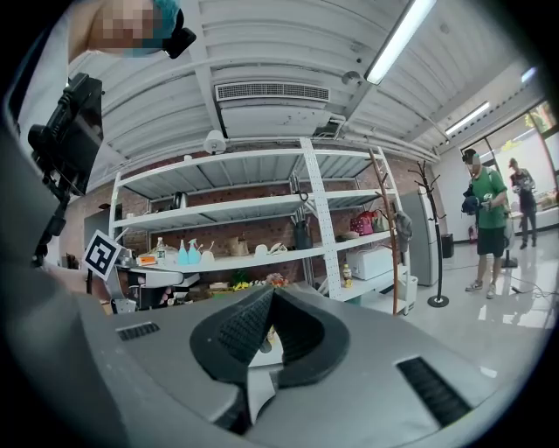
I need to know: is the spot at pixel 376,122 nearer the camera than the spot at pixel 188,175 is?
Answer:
No.
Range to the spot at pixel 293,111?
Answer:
4.2ft.
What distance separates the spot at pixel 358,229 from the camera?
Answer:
3.9ft.
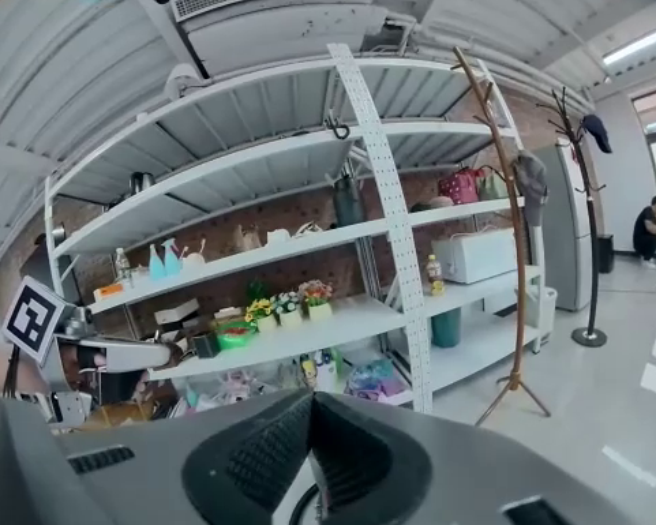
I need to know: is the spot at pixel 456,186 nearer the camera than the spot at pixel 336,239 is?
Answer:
No.
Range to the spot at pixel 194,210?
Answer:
3.8ft.
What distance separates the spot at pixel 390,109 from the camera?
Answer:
4.4ft.
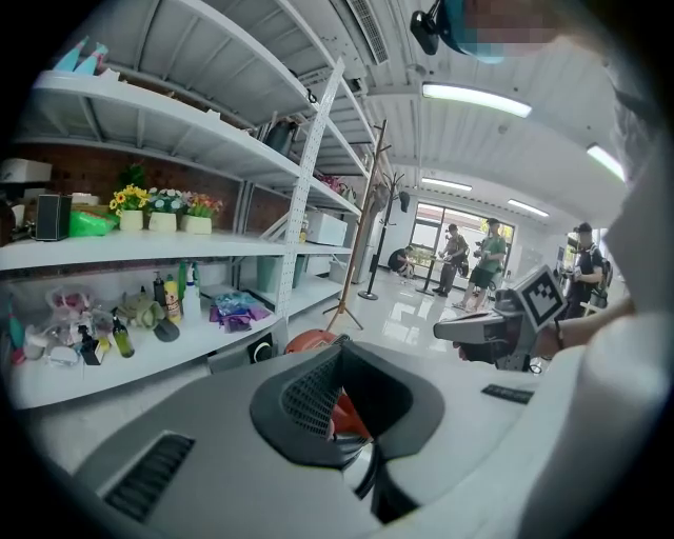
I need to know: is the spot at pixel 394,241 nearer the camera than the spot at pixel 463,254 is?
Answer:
No.
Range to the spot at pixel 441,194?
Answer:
14.5ft.
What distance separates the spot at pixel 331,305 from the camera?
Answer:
5.5ft.
